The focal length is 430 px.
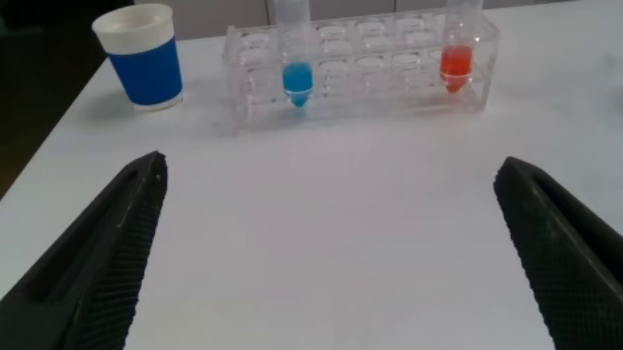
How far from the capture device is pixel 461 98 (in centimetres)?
41.7

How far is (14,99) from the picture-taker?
85.90 inches

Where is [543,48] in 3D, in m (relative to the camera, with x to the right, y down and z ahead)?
(0.260, -0.142, 0.499)

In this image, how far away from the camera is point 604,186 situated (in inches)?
12.78

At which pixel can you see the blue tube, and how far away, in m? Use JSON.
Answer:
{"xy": [297, 66], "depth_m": 0.386}

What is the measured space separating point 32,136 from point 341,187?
202.9cm

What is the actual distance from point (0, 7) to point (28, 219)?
343.9 centimetres

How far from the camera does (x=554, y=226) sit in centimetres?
9.3

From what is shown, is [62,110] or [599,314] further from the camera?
[62,110]

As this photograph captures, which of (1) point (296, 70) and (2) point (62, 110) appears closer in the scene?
(1) point (296, 70)

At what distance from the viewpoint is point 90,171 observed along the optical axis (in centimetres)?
38.2

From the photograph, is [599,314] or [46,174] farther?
[46,174]

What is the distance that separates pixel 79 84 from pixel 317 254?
2.378 metres

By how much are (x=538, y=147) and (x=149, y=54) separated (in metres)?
0.361

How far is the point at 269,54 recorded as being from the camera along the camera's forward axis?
0.389 metres

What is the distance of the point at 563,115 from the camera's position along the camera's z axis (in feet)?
1.310

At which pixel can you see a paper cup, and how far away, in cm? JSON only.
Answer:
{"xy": [142, 55], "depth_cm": 41.2}

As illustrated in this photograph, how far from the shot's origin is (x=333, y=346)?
240 millimetres

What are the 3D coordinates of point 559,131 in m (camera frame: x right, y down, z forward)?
(0.212, -0.037, 0.380)
